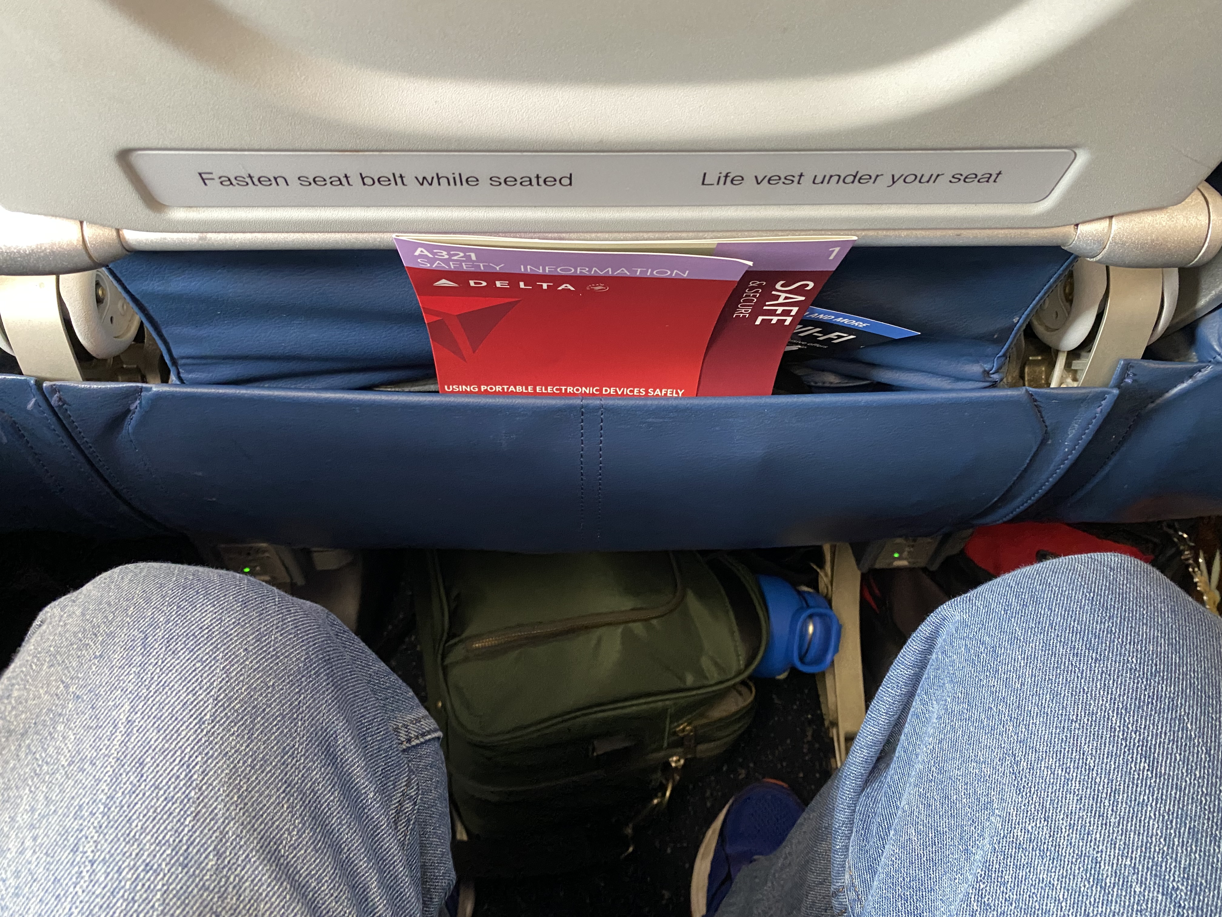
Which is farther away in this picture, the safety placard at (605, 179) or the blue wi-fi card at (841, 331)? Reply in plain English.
For the safety placard at (605, 179) versus the blue wi-fi card at (841, 331), the deeper object is the blue wi-fi card.
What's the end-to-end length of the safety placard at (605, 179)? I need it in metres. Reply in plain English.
A ruler laid along the safety placard at (605, 179) would read about 0.284 m.
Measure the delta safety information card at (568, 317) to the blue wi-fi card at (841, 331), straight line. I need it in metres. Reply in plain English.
The distance from the delta safety information card at (568, 317) to the blue wi-fi card at (841, 331) is 0.107 m.
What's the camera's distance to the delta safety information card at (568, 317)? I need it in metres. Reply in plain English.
In this image, the depth of the delta safety information card at (568, 317) is roughly 0.368 m.
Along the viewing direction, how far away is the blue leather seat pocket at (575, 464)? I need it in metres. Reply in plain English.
The camera sees the blue leather seat pocket at (575, 464) at a depth of 0.419 m.
